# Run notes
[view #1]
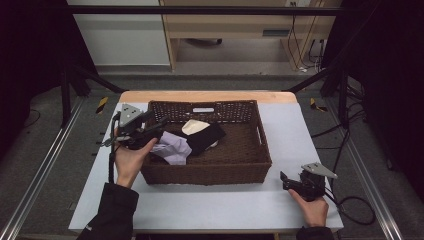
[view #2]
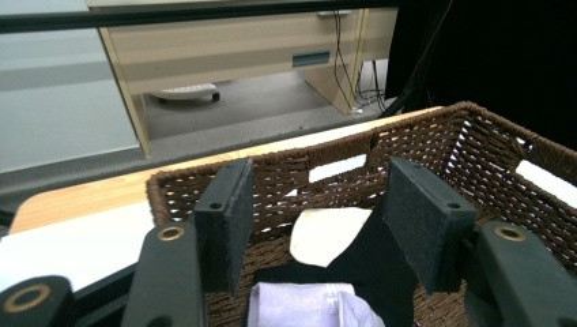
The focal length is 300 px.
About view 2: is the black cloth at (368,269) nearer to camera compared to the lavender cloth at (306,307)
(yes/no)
No

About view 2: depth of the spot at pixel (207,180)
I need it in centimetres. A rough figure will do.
Close to 27 cm.

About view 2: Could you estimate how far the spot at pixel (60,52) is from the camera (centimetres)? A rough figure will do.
108 cm from the camera.

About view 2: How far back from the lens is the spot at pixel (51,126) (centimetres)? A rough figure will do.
Close to 122 cm.

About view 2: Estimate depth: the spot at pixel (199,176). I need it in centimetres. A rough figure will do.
I'd say 26 cm.

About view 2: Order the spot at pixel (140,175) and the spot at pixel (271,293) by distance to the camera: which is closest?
The spot at pixel (271,293) is nearer the lens.

